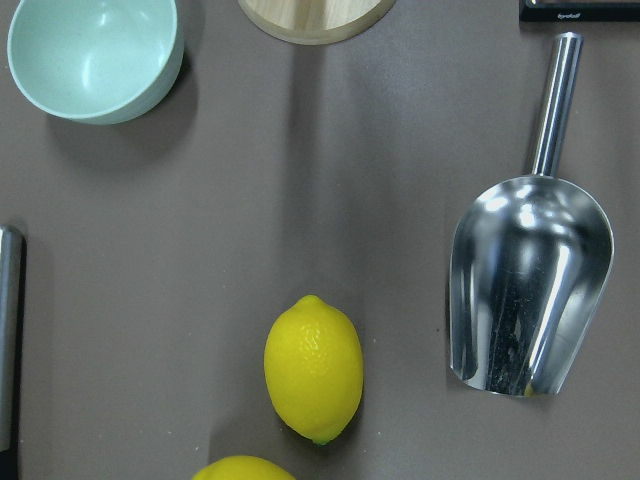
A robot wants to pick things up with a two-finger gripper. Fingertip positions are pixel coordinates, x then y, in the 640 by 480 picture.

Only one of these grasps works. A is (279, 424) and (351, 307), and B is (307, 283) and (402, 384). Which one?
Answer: A

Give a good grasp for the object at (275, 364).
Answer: [[272, 314], [362, 420]]

